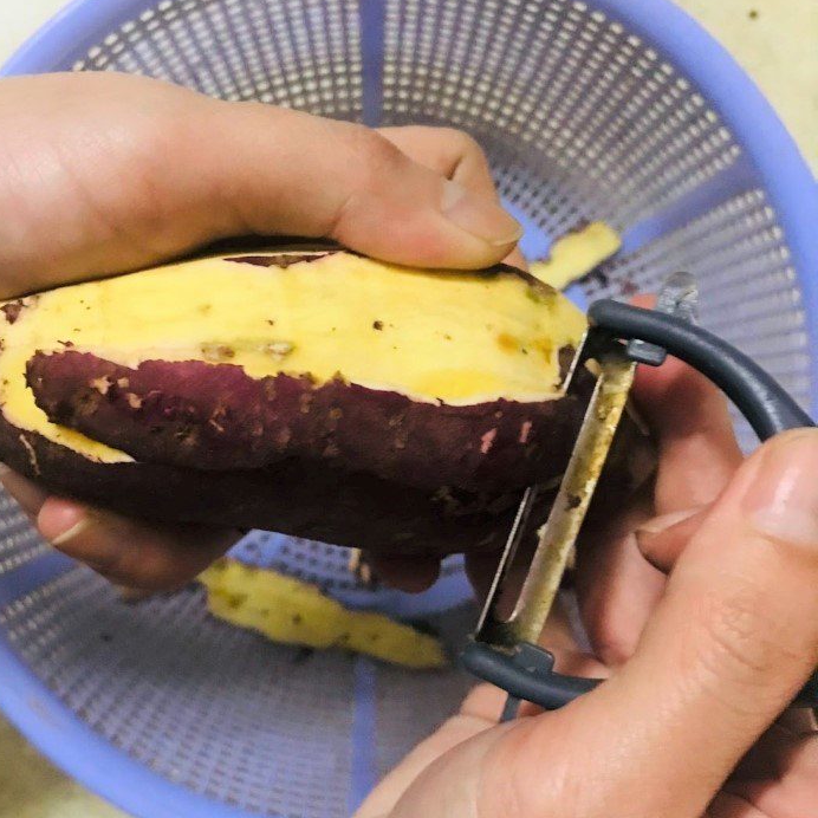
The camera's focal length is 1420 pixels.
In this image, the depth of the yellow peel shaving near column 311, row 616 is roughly 40.3 cm.
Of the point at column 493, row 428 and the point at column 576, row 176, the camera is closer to the point at column 493, row 428.
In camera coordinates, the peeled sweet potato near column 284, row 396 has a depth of 25.3 cm.
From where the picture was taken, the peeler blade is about 27.2 cm away.
